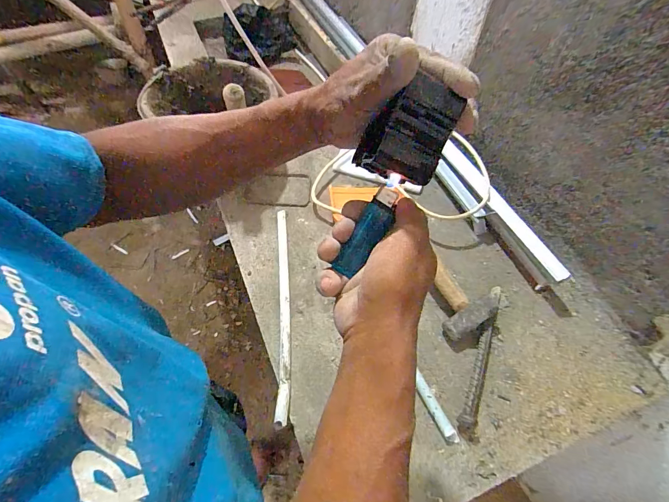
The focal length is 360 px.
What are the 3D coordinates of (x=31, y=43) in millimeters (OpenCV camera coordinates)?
(-1082, -742, 1270)

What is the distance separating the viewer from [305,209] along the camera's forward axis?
2.452 ft

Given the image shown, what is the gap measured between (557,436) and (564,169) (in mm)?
430

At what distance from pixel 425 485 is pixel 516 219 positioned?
47.3cm

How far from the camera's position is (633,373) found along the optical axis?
0.57 metres

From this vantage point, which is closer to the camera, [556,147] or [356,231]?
[356,231]

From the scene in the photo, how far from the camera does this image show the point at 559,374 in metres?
0.57

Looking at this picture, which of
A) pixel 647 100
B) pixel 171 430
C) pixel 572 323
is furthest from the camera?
pixel 572 323

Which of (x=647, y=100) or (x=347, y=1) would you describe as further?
(x=347, y=1)

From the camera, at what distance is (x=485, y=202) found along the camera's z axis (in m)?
0.69

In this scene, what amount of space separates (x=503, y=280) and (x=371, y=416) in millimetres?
539

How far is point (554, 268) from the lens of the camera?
610mm

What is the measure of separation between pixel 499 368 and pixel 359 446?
0.45 metres

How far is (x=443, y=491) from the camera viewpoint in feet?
1.56

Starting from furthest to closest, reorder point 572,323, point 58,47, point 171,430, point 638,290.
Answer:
point 58,47
point 572,323
point 638,290
point 171,430

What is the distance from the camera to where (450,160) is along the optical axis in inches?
29.13

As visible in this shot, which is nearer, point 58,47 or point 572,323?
point 572,323

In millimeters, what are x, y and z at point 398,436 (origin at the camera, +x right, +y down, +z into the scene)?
(37, 109, 209)

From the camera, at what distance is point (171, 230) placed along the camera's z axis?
150.9 cm

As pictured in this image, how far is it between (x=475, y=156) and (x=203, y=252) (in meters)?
1.14

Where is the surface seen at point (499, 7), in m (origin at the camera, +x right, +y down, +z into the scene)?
(0.293, -0.434, 0.633)

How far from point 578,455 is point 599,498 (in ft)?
0.34

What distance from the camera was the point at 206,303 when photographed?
4.495 ft
